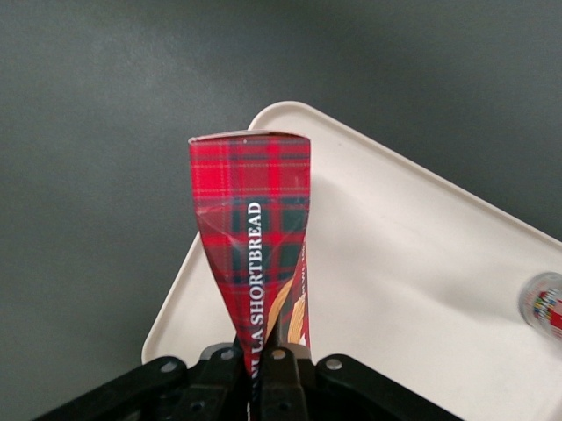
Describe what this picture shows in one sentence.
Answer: A black gripper holds a red tartan package of shortbread above a cream-coloured tray on a dark grey surface, with part of a clear, round-ended item at the right edge.
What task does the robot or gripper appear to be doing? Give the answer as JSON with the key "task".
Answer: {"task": "picking up or placing a package of shortbread at a tray"}
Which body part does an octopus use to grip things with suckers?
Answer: An octopus grips things with the suckers on its arms.
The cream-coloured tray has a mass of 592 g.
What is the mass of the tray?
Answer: The tray has a mass of 592 g.
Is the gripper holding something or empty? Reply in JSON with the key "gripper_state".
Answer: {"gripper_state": "holding something"}
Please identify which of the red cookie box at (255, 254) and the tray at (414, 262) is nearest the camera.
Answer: the red cookie box
